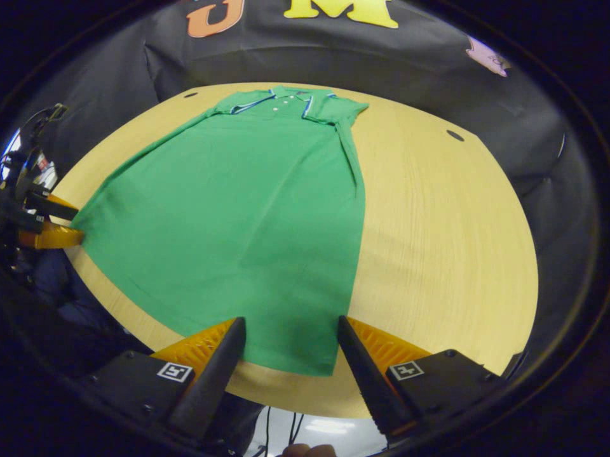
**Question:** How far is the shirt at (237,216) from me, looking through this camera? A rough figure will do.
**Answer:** 19 centimetres

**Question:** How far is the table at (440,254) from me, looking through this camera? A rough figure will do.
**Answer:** 17 centimetres

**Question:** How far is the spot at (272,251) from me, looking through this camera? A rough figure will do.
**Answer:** 17 centimetres

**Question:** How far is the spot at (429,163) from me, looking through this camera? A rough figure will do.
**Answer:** 27 centimetres

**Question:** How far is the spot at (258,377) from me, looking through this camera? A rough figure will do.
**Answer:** 11 centimetres

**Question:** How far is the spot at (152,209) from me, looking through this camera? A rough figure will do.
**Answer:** 19 centimetres

